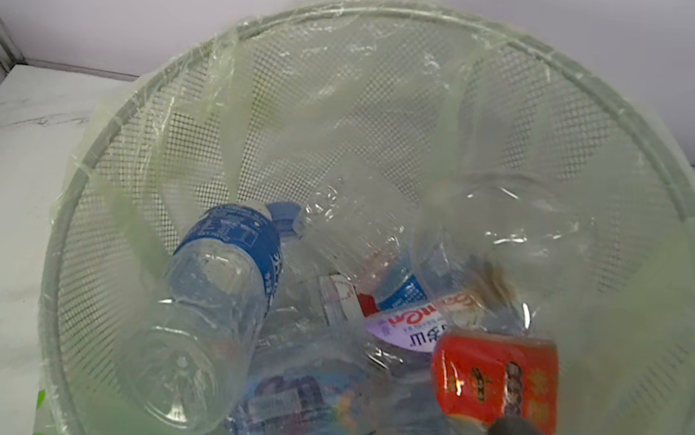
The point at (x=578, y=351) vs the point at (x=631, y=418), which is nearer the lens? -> The point at (x=631, y=418).
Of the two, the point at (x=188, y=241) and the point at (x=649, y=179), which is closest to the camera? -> The point at (x=649, y=179).
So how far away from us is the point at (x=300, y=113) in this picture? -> About 0.340 m.
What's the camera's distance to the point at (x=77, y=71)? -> About 0.733 m.
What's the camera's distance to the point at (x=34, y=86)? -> About 0.697 m.
